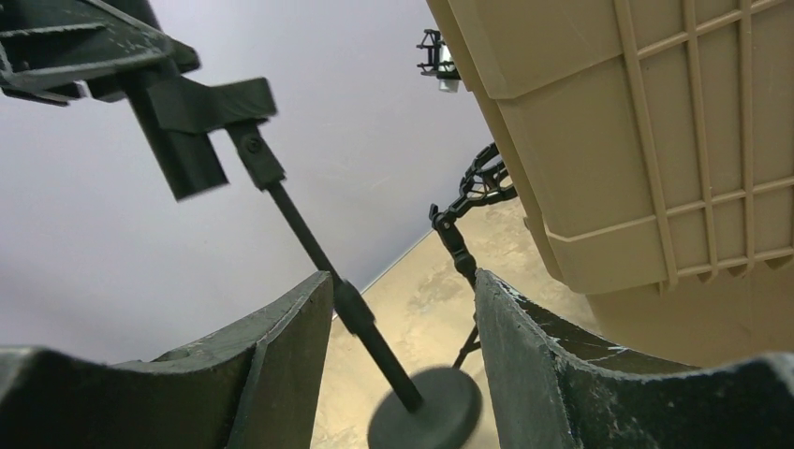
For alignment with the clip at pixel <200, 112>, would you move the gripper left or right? left
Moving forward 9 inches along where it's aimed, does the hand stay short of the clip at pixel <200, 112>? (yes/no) no
